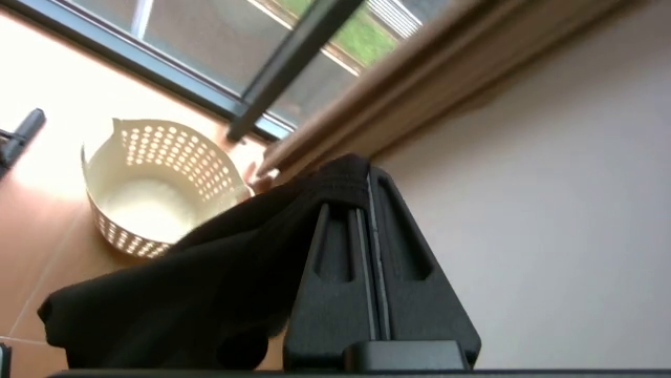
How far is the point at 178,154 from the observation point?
114.0cm

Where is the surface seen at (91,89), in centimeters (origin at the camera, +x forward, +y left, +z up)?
(112.2, 80.5, 32.1)

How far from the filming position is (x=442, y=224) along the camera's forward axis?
83.3 cm

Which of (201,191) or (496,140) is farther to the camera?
(201,191)

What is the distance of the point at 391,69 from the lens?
2.558 feet

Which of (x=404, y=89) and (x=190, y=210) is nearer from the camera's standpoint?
(x=404, y=89)

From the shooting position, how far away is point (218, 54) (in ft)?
4.289

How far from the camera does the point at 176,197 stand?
3.881ft

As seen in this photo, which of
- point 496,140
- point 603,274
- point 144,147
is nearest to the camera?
point 603,274

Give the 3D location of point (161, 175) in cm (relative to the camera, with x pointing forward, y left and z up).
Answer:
(117.2, 59.5, 3.8)

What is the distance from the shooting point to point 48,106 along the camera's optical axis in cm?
104.3

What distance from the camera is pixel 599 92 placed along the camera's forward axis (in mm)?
625

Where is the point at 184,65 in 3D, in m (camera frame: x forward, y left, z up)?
(1.340, 0.593, 0.477)

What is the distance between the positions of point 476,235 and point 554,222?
0.523ft

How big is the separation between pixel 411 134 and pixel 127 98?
97.7 cm

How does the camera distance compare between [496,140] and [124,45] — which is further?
[124,45]

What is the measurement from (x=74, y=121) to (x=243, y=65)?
0.592 metres

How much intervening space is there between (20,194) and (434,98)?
1.160 meters

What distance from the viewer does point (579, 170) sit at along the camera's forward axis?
2.049 feet

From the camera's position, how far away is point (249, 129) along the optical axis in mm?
1307

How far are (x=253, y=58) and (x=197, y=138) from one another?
0.410m

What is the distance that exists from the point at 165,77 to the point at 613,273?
141.6 centimetres

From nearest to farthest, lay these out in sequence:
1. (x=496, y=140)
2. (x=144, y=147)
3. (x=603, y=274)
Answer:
(x=603, y=274), (x=496, y=140), (x=144, y=147)
